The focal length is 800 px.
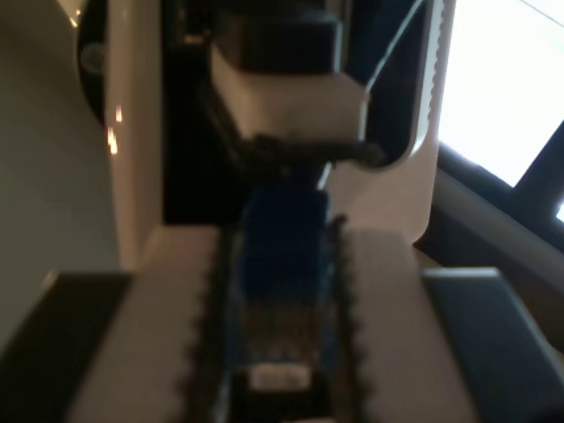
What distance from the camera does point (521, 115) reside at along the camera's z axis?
7.398ft

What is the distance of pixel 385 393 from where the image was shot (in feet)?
0.261

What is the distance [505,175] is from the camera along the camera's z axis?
7.429 feet

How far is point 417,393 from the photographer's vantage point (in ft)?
0.261

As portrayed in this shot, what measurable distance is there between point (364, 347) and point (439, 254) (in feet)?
7.143

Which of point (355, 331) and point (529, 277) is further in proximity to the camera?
point (529, 277)

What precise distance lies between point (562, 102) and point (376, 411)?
90.42 inches

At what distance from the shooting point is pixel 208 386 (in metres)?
0.076

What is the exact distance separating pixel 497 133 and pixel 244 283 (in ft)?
7.406

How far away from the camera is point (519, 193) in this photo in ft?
7.345

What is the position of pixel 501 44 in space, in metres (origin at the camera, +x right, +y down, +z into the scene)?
(0.619, -0.471, 2.292)

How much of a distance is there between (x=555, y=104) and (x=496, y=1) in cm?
34.4

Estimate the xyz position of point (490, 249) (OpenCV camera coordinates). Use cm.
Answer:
(56.0, 10.2, 214.4)

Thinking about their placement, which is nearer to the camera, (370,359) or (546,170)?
(370,359)

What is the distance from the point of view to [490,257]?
2.150 metres

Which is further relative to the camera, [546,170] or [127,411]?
[546,170]

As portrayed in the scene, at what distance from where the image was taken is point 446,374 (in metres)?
0.083
